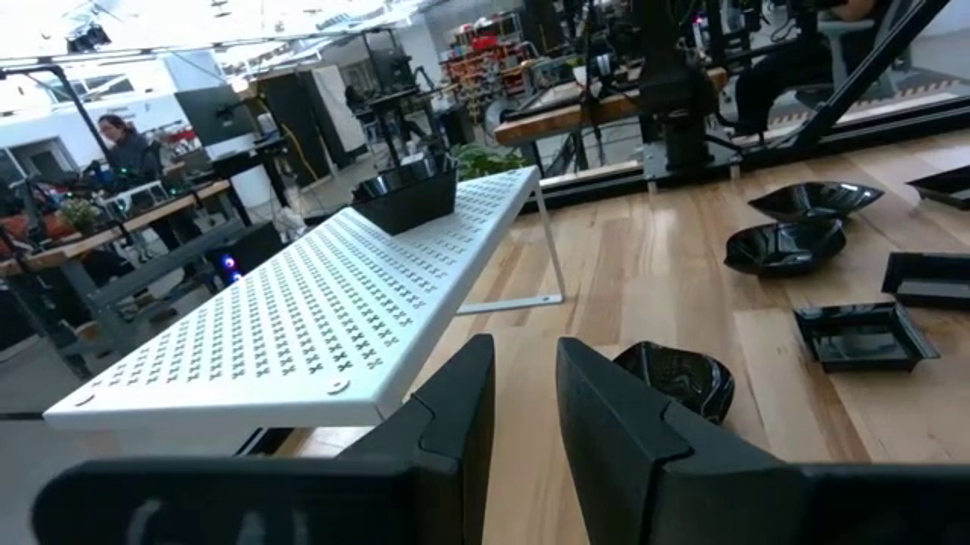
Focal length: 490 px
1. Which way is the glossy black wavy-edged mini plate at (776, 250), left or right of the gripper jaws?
Should be right.
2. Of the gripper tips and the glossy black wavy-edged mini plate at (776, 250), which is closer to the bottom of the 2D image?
The gripper tips are nearer the bottom of the 2D image than the glossy black wavy-edged mini plate at (776, 250).
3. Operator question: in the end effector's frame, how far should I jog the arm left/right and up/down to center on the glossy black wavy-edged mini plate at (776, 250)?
Go 240 millimeters right and 68 millimeters down.
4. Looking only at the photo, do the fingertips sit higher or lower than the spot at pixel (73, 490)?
In the photo, the fingertips appear higher than the spot at pixel (73, 490).
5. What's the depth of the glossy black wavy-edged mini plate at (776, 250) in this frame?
425 millimeters, roughly.
